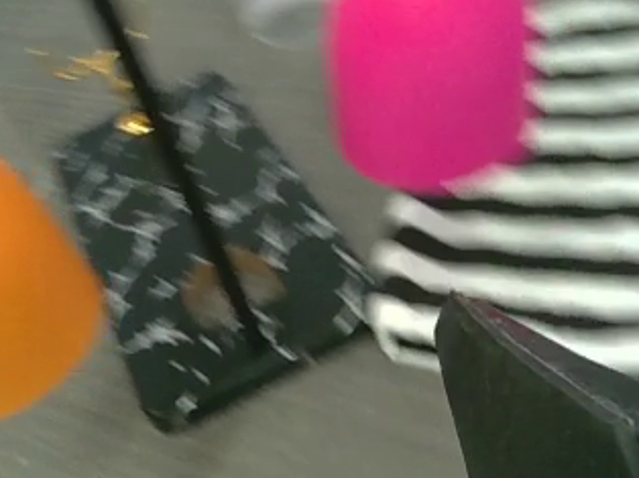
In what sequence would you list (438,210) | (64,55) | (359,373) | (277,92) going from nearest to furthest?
1. (359,373)
2. (438,210)
3. (277,92)
4. (64,55)

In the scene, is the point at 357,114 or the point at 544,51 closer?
the point at 357,114

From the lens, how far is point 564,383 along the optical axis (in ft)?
0.339

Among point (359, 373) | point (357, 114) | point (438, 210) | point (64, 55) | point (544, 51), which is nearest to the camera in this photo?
point (357, 114)

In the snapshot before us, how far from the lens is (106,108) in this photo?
60.7 centimetres

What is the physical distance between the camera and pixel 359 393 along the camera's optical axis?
1.326ft

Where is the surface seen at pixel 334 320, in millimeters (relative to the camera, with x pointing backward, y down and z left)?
(-413, 41, -7)

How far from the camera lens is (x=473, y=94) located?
0.286 meters

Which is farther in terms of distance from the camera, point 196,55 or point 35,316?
point 196,55

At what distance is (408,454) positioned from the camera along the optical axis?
0.380 meters

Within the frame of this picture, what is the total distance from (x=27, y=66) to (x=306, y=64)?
10.24 inches

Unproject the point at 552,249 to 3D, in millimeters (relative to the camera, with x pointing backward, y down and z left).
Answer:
(-431, 5, -119)

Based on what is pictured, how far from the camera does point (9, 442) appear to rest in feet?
1.378

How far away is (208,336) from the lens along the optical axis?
41.9cm

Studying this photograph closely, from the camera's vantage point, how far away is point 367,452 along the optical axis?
0.383 m

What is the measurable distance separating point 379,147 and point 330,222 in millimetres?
146

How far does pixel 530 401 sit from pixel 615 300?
311mm

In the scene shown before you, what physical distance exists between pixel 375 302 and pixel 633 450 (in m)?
0.331

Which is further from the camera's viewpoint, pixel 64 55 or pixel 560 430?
pixel 64 55

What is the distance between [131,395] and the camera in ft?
1.400

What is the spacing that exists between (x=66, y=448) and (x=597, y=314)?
27.5cm

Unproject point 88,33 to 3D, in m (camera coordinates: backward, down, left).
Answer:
(-0.687, -0.183, 0.205)

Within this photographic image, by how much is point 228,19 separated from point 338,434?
39.2 centimetres
